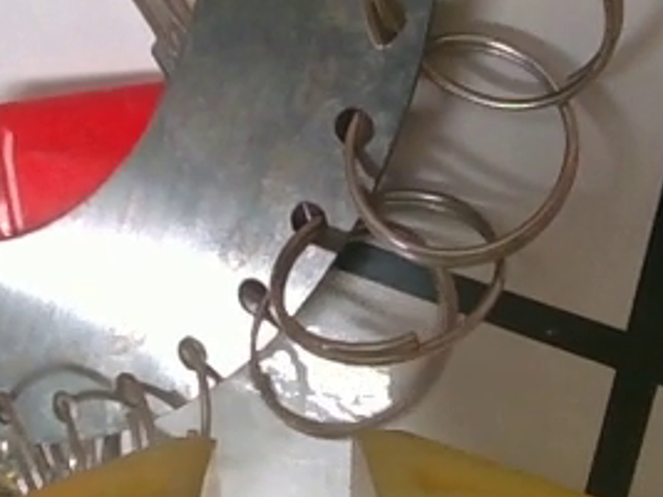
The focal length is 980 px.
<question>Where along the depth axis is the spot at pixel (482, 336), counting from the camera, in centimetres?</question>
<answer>It's 10.4 cm away.</answer>
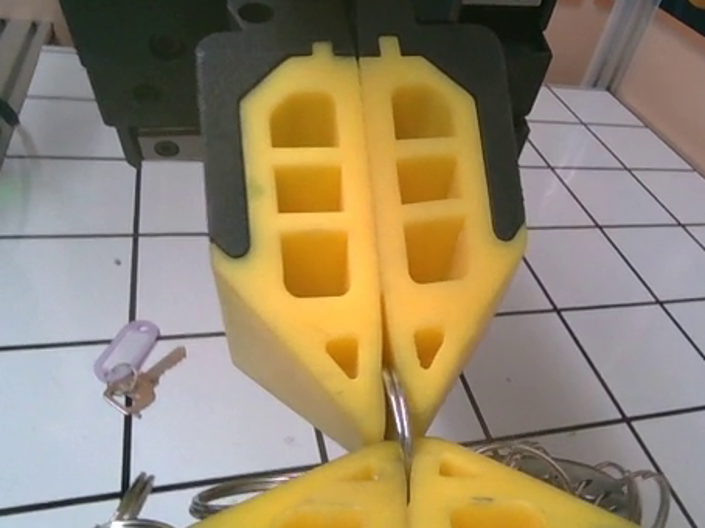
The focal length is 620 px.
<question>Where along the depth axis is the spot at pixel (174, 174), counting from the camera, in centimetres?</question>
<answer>It's 51.1 cm away.</answer>
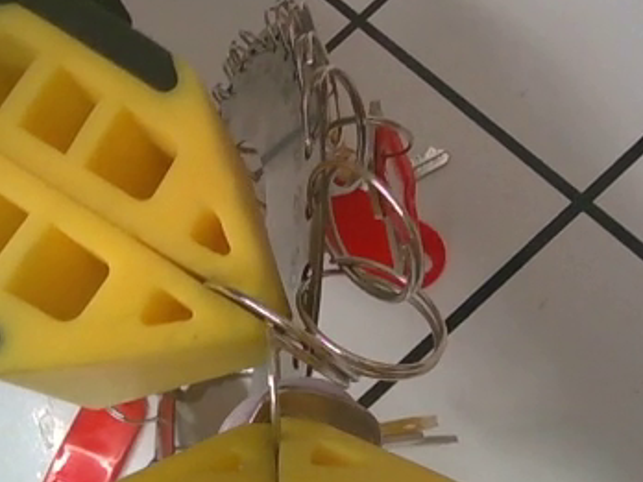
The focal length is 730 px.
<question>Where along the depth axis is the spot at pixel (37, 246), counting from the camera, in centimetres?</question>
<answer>It's 9.4 cm away.</answer>
